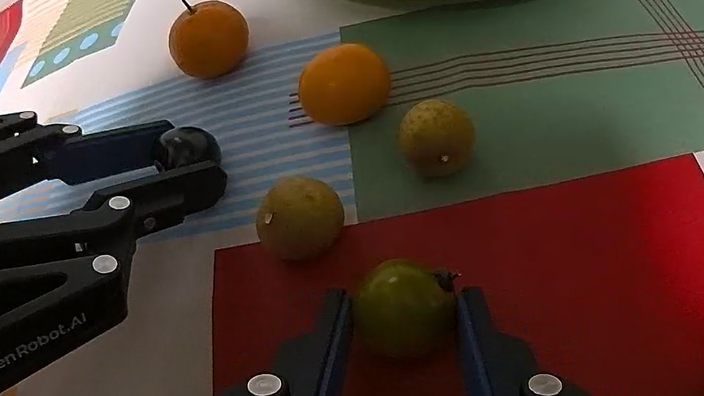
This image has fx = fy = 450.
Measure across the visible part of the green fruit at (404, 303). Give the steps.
Physical size ≈ 2.7 cm
Edges: (404, 259), (404, 359)
Size in pixels = 359 − 259 = 100 px
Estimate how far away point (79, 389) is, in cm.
12.5
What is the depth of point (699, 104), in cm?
16.1
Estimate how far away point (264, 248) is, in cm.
15.1
